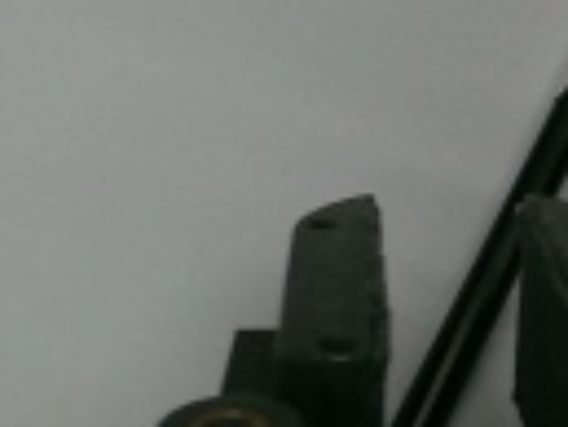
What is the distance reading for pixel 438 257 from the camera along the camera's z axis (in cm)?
12.2

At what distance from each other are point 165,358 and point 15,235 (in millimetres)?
26

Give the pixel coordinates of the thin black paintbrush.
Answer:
(530, 178)

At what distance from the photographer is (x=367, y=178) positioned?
5.01 inches

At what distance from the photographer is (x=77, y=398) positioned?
0.117 m

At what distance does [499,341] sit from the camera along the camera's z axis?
11.1 centimetres

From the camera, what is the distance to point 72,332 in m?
0.121

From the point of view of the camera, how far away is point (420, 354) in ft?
0.368

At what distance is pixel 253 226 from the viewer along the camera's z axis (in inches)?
4.94

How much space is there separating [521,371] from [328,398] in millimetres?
38

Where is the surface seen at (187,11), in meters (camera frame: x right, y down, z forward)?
(-0.014, -0.029, 0.139)

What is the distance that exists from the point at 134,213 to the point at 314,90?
0.098 ft

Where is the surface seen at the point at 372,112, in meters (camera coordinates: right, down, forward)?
(0.012, -0.014, 0.131)

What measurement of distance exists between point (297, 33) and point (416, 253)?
37 mm

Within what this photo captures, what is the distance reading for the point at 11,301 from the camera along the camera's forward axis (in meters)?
0.123
